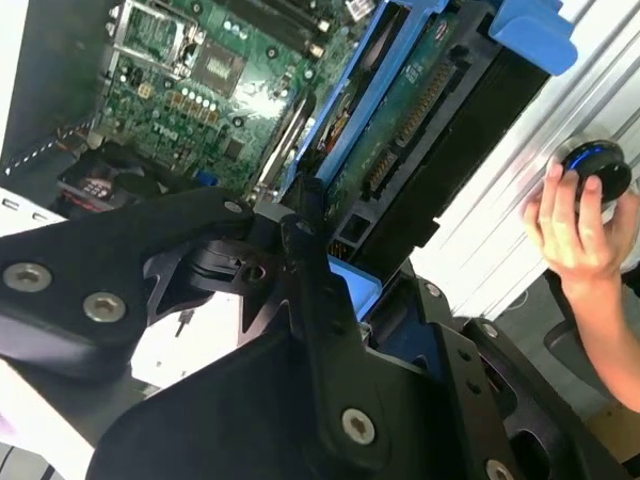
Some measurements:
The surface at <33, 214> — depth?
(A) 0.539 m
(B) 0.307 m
B
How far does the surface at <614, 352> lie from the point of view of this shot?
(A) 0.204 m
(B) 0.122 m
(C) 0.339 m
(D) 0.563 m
D
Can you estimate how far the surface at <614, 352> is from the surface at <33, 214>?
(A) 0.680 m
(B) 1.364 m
A
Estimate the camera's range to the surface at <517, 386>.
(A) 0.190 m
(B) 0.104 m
B
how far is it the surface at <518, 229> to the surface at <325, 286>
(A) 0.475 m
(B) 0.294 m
A
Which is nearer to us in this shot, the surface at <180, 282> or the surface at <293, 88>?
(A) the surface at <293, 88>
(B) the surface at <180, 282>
B
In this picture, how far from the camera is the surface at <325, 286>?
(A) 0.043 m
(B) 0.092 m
B
